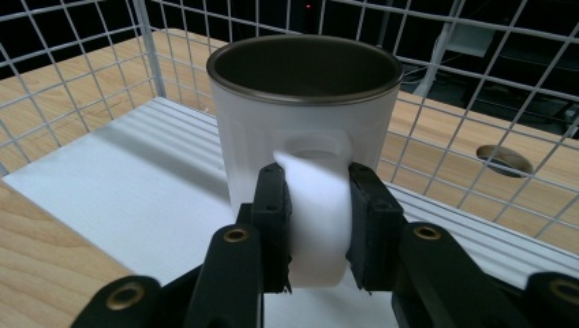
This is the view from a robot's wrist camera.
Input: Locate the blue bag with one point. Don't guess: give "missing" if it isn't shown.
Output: missing
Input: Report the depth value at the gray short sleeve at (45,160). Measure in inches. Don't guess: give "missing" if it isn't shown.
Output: missing
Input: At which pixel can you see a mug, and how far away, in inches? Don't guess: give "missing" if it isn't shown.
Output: (301,129), 3.6 inches
